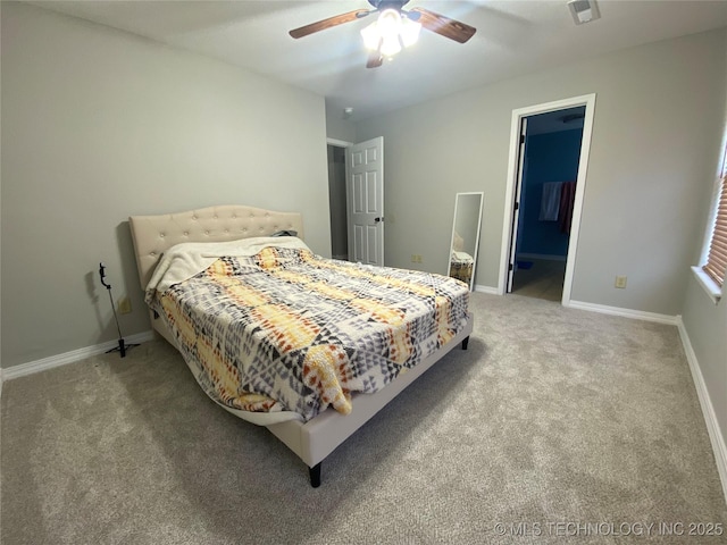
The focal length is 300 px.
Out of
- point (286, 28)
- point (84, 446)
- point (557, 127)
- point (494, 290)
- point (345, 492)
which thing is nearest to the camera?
point (345, 492)

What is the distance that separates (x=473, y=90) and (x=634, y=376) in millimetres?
3154

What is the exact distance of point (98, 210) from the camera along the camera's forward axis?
7.32ft

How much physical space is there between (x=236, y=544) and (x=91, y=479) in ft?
2.47

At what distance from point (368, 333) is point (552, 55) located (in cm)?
305

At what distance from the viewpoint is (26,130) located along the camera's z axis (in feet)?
6.35

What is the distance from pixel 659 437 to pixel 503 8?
8.67 ft

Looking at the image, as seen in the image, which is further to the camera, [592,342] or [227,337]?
[592,342]

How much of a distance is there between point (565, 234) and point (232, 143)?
5747mm

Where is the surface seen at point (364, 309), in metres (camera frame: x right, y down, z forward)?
(0.00, 0.19, 1.56)

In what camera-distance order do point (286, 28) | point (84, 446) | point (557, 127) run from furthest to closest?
point (557, 127) → point (286, 28) → point (84, 446)

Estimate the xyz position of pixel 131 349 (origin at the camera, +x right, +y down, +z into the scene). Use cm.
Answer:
(-186, 61, 239)

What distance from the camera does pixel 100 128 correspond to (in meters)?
2.18

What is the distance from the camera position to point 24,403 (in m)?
1.73

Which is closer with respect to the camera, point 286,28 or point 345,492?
point 345,492

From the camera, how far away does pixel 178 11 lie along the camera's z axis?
2.01 metres

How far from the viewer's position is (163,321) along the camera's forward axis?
2.26 metres

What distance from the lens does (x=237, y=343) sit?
1.35 m

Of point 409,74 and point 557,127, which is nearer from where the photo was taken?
point 409,74

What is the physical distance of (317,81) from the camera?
10.2 ft

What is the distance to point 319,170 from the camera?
3617 millimetres

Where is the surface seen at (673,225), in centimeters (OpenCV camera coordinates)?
(264, -40, 255)

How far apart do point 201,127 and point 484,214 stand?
3.09 m
